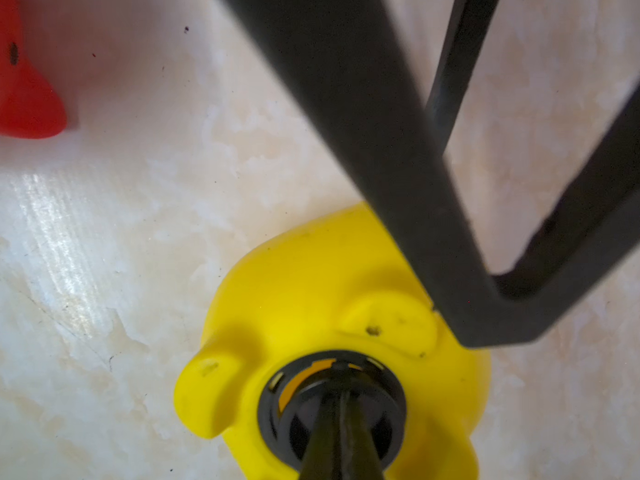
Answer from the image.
sensor-to-spot at pixel (217, 19) distance: 6 inches
camera range to the black plug at (287, 428): 4 inches
camera-to-spot at pixel (625, 12) distance: 8 inches
estimated depth of the spot at pixel (507, 172): 8 inches
